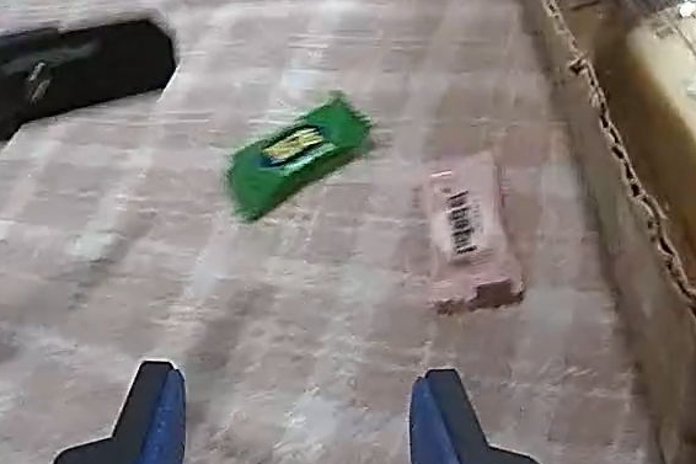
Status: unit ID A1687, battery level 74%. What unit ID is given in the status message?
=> The unit ID is A1687.
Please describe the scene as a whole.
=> Two small wrapped packets, one green and one pink, rest on a pale surface with a checked pattern. A cardboard edge runs along the right side, and part of a black object is visible at the upper left. Two blue and black gripper fingers extend into view from the bottom, and the image is somewhat blurred.
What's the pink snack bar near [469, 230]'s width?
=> My estimate is 0.8 in.
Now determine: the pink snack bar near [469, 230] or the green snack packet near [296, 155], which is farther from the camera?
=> It's the green snack packet.
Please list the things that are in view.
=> Green packet, pink packet, gripper fingers, cardboard edge, black object
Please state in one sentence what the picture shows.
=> The picture shows a green packet and a pink packet lying on a pale checked surface, with two gripper fingers visible at the bottom edge.
